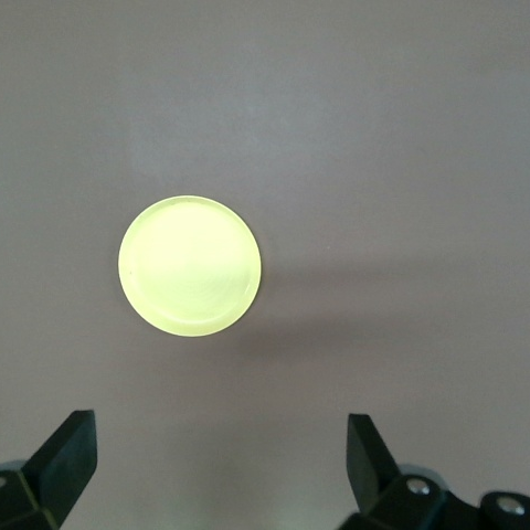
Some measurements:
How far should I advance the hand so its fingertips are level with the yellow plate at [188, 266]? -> 40.7 cm.
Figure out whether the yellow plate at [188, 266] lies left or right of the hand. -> left
